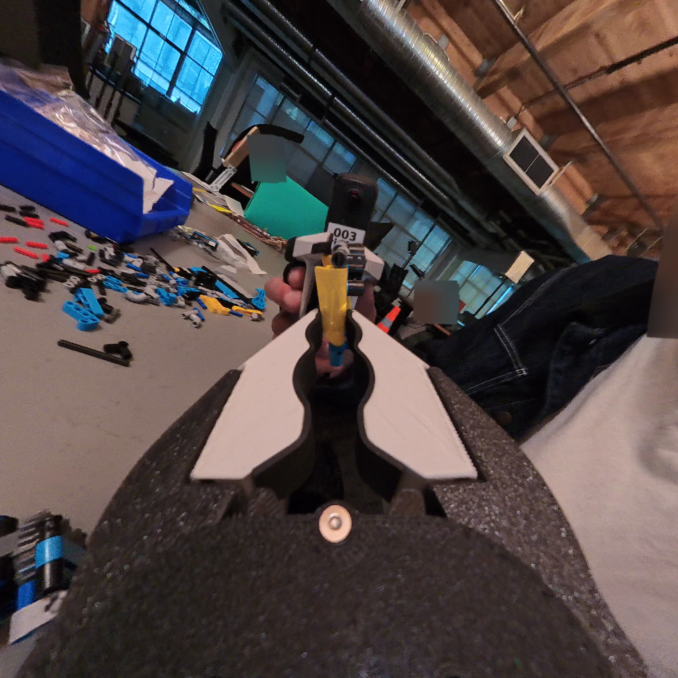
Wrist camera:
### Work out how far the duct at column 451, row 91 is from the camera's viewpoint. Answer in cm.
The camera is 295.8 centimetres from the duct at column 451, row 91.

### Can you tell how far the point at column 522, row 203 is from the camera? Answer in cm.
About 372.6 centimetres from the camera.

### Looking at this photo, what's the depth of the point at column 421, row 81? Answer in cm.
299.3 centimetres.

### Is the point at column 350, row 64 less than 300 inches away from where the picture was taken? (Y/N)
Y

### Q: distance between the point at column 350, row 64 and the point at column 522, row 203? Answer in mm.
Roughly 3042 millimetres in a straight line.

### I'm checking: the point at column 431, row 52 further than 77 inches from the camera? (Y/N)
Y

